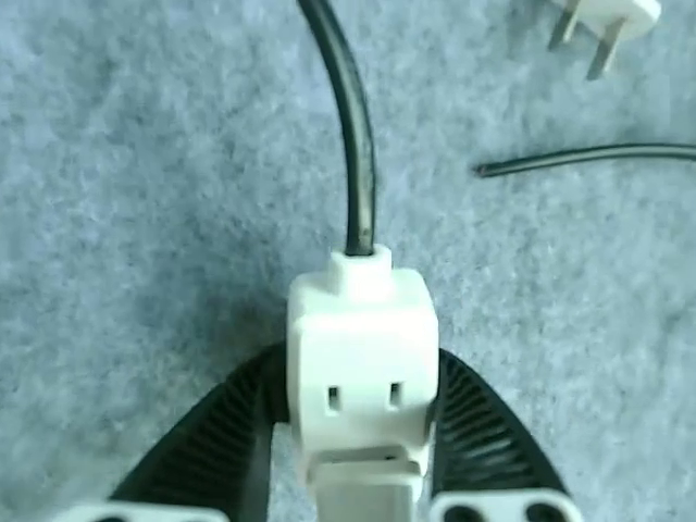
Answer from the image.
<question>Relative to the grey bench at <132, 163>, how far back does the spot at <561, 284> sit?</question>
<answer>2.7cm</answer>
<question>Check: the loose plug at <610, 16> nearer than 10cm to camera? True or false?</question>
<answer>False</answer>
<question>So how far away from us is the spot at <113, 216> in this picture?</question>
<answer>10.7cm</answer>
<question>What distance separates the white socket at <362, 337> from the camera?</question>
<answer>8.9cm</answer>
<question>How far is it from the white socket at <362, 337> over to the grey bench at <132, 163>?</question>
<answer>6.3cm</answer>
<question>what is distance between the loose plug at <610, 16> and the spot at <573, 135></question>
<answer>2.8cm</answer>
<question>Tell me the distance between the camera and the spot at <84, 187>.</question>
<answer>10.5cm</answer>
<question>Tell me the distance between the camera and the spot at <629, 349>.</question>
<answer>14.2cm</answer>
